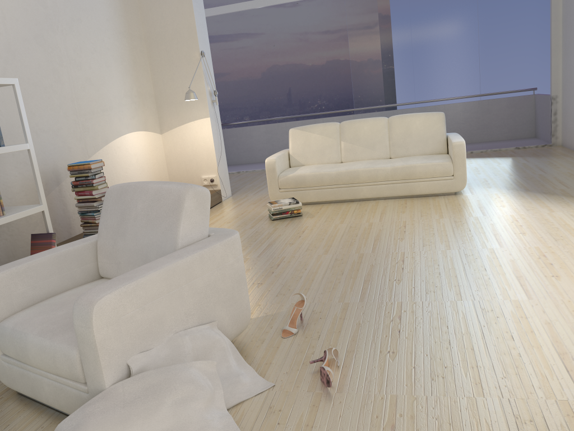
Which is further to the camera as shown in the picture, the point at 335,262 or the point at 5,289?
the point at 335,262

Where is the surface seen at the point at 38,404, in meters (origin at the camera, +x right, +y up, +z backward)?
(-1.09, -0.83, -2.19)

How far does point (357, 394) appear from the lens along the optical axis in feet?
6.51

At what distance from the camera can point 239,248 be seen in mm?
2420

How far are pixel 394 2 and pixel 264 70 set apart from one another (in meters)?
5.86

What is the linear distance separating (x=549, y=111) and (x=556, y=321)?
6.33 metres

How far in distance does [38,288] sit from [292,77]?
39.3 ft

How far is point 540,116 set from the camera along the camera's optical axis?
7709 mm

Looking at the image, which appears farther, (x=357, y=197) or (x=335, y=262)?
(x=357, y=197)

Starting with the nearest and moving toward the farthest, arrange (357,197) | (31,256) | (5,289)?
(5,289) < (31,256) < (357,197)

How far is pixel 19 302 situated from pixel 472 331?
213 centimetres

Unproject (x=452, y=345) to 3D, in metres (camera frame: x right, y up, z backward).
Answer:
(0.75, -0.59, -2.27)

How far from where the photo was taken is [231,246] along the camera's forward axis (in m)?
2.35

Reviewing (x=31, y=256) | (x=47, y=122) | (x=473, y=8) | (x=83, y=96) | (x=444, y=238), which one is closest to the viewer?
(x=31, y=256)

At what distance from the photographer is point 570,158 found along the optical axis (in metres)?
6.52

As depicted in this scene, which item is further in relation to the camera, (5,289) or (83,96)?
(83,96)

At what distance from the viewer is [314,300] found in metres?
2.96

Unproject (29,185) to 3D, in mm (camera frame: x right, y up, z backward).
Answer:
(-2191, 256, -4237)

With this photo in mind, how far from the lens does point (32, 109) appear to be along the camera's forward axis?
4.32 meters

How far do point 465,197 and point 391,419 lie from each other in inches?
146

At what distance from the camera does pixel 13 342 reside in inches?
83.0

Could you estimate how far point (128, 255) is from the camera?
96.2 inches

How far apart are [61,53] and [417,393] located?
175 inches
